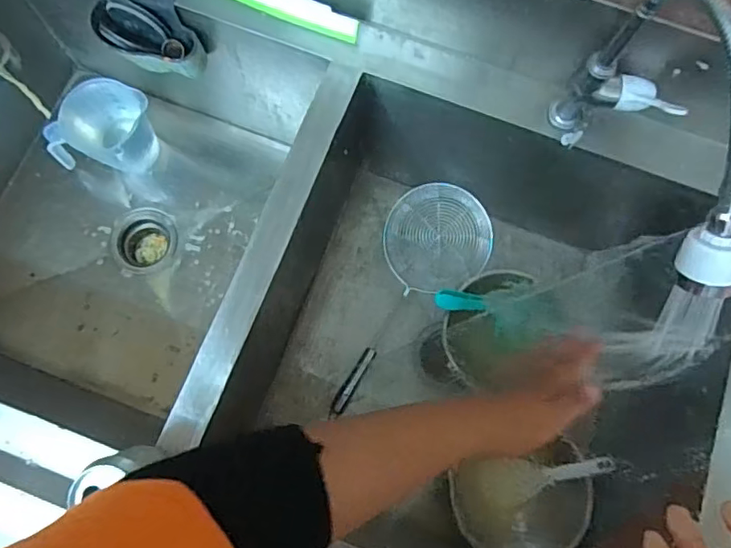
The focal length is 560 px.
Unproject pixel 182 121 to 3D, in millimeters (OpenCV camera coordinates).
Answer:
(-327, -275, 996)

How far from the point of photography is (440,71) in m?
0.69

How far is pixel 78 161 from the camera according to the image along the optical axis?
0.94 metres

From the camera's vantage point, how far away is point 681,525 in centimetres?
37.1

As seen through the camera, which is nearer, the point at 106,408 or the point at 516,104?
the point at 516,104

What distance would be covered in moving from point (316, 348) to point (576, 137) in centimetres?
49.4

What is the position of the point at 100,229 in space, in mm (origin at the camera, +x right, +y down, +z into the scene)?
(-443, -76, 933)

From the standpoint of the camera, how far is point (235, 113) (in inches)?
37.48

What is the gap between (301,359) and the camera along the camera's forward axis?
890mm

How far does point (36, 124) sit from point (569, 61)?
0.82 metres

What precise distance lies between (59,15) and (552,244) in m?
0.89

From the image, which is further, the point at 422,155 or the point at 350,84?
the point at 422,155

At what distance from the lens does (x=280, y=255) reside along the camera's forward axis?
62.5cm

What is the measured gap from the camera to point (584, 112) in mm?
666

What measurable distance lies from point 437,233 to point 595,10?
428mm

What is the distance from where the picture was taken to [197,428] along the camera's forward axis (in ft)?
1.89

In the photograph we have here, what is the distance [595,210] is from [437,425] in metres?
0.51

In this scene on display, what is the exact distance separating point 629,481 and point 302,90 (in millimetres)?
688

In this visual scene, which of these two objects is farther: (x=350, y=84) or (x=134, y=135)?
(x=134, y=135)

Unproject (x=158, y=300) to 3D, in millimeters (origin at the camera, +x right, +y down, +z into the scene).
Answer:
(-338, 41, 913)

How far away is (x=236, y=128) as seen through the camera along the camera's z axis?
0.98 metres

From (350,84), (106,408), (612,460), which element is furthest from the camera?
(106,408)

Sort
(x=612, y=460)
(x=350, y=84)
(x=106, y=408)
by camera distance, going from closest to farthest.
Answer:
1. (x=350, y=84)
2. (x=612, y=460)
3. (x=106, y=408)
